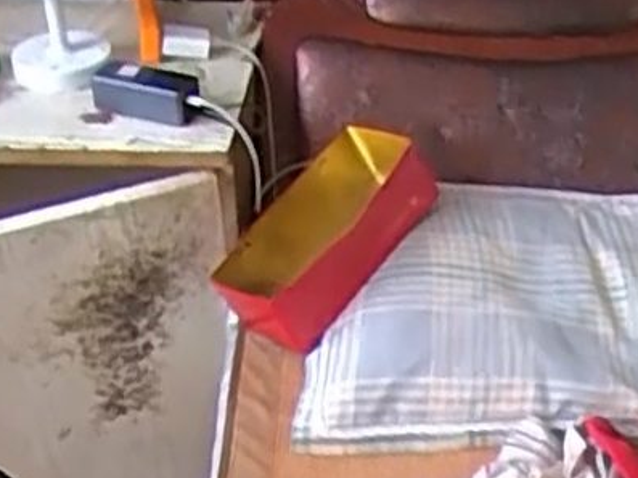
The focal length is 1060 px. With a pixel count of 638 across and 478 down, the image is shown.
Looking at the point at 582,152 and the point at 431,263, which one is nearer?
the point at 431,263

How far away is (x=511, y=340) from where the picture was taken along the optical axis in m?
1.221

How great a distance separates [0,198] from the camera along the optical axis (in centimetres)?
126.2

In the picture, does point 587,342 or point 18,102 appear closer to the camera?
point 587,342

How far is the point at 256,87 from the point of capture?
1.455 m

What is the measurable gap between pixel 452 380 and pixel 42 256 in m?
0.503

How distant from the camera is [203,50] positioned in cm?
146.3

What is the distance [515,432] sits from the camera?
1190 mm

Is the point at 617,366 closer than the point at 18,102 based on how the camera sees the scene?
Yes

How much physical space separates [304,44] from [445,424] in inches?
23.89

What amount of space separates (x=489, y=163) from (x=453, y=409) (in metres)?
0.429

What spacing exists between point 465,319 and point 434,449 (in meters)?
0.153

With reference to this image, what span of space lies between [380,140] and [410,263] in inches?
7.26

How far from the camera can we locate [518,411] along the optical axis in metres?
1.196

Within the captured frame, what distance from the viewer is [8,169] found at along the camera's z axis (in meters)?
1.281

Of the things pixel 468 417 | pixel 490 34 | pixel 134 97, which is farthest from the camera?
pixel 490 34

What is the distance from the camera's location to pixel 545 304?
1.271 m

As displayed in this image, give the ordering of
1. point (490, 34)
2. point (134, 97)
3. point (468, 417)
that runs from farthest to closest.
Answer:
point (490, 34)
point (134, 97)
point (468, 417)

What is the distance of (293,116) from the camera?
153.3 cm

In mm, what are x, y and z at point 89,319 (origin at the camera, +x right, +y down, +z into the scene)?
(-283, 98, 1349)

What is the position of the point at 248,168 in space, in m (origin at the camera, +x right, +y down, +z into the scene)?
(-0.089, -0.090, 1.357)

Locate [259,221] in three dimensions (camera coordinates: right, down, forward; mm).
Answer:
(-77, -23, 1396)

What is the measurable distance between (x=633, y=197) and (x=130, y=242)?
2.218 feet
